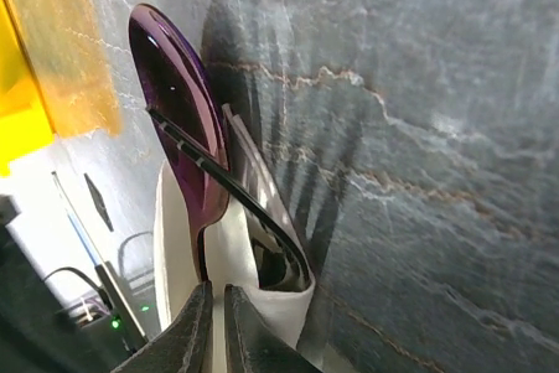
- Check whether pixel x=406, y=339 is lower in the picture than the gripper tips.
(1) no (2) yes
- (2) yes
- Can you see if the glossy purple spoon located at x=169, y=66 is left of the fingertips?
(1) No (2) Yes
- (2) Yes
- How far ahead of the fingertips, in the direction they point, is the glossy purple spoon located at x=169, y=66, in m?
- 0.017m
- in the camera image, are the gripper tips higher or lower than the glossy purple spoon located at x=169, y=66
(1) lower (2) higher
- (1) lower
